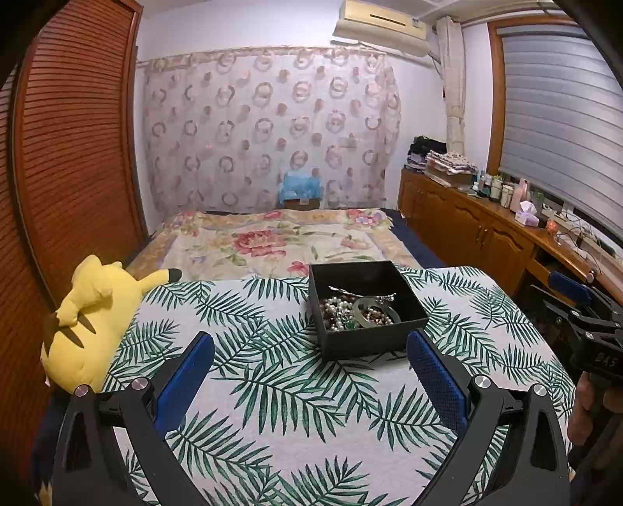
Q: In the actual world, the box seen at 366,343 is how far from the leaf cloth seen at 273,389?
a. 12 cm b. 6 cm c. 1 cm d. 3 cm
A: a.
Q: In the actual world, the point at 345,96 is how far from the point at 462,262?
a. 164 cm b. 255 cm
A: a.
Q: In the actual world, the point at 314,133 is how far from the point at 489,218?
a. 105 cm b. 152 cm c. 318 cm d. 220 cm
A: b.
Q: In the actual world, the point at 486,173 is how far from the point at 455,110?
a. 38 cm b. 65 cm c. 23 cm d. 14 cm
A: b.
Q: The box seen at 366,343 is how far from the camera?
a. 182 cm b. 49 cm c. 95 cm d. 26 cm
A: d.
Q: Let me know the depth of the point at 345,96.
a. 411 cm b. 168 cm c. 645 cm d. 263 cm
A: b.
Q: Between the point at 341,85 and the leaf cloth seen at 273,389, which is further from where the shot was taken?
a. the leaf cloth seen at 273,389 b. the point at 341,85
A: b.
